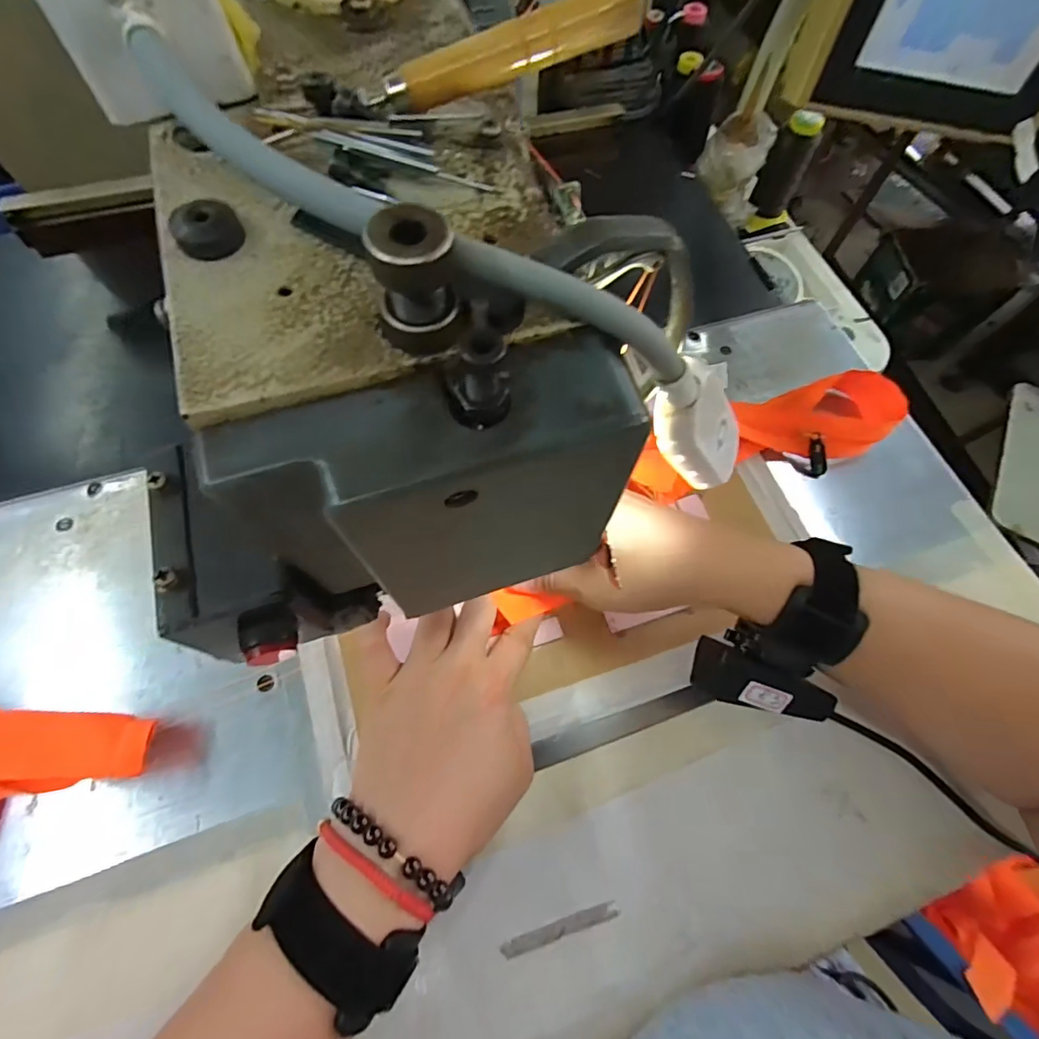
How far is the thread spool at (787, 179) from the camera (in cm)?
62.5
